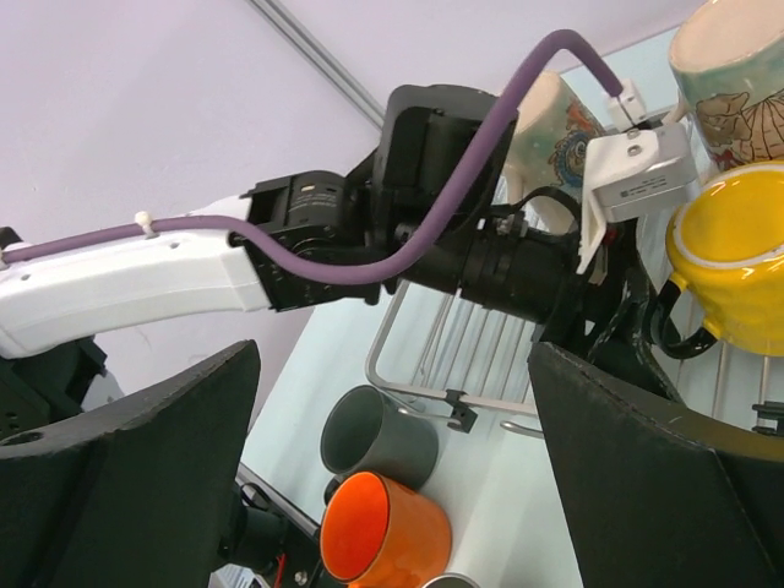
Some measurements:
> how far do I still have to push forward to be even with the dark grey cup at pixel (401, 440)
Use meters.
~0.099 m
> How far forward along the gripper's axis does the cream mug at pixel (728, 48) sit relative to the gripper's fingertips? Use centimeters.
~18.4 cm
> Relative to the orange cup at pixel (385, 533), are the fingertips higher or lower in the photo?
higher
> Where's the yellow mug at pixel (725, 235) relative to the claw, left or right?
right
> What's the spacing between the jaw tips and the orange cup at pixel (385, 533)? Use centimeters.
~27.6 cm
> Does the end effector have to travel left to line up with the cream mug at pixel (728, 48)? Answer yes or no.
no
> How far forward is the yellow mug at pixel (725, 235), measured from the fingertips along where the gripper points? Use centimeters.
~10.8 cm
